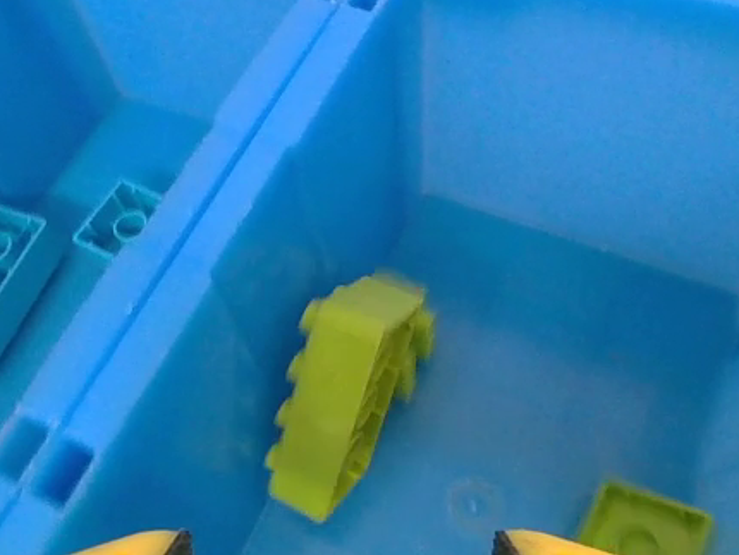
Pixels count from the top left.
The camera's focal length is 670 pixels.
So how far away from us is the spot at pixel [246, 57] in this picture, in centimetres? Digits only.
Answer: 25.4
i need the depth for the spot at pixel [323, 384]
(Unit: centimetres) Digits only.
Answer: 18.5
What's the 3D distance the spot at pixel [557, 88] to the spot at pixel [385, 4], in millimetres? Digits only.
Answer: 63
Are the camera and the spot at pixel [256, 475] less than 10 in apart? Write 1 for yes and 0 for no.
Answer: 1
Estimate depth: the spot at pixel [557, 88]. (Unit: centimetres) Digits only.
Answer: 20.7
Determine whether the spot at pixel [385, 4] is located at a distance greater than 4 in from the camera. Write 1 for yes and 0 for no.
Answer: 1
